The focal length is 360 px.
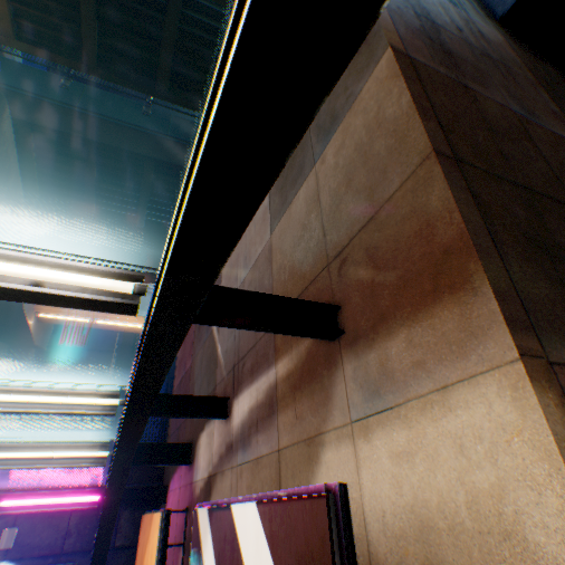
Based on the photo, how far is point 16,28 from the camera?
8.78 m

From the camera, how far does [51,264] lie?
249 cm

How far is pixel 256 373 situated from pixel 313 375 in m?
1.73

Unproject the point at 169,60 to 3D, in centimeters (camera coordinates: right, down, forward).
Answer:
(-291, -572, 918)

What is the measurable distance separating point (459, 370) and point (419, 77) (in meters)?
2.63

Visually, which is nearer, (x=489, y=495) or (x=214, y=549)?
(x=489, y=495)

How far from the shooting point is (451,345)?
2058 millimetres

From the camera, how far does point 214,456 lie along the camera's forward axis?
6.34 meters

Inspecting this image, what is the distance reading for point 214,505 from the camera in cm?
289

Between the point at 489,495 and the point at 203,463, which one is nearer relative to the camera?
the point at 489,495

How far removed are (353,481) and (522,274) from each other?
6.19 feet

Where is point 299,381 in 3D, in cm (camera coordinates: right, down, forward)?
(19, 104, 380)

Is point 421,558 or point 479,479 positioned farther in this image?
point 421,558

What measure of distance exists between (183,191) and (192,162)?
230mm

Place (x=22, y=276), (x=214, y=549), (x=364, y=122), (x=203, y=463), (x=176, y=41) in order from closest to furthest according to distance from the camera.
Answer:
1. (x=22, y=276)
2. (x=214, y=549)
3. (x=364, y=122)
4. (x=203, y=463)
5. (x=176, y=41)

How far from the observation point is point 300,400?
3.70 metres

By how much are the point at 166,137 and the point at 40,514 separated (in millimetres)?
11665

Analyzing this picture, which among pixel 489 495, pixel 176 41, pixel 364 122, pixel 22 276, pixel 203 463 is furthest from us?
pixel 176 41

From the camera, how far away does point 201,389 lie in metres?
8.36

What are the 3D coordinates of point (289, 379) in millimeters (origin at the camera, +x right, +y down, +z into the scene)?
(89, 1080, 4036)

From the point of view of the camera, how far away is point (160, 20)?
28.5 ft

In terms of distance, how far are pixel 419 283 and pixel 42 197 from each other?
587 inches

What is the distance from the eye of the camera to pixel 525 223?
97.6 inches
